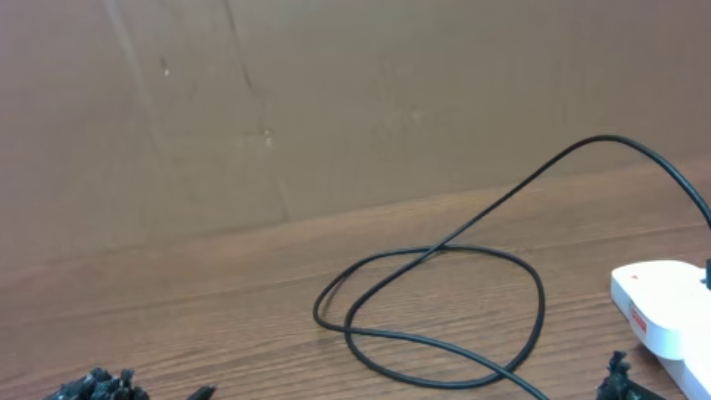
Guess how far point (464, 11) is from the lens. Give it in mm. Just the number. 550
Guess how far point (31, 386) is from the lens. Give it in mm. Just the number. 437
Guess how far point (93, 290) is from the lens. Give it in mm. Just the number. 596
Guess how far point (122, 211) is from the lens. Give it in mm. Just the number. 677
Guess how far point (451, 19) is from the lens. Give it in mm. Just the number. 554
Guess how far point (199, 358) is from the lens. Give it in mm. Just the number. 420
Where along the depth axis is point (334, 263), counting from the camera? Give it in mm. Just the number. 524
